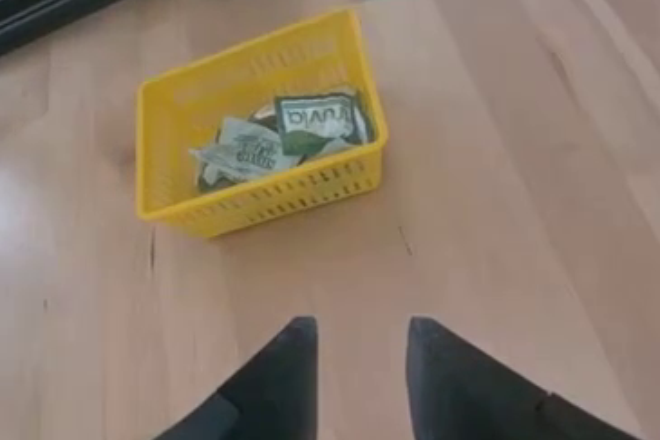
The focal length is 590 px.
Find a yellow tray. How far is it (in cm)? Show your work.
Pixel: (306, 60)
Opposite edges: (228, 50), (277, 217)
Apparent span = sqrt((277 - 228)^2 + (217 - 50)^2) = 174 px
True span: about 11.6 cm
Depth = focal length * true span / apparent span = 590 * 11.6 / 174 = 39.3 cm
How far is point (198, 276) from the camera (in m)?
0.384
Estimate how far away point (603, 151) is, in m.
0.331
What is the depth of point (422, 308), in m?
0.325
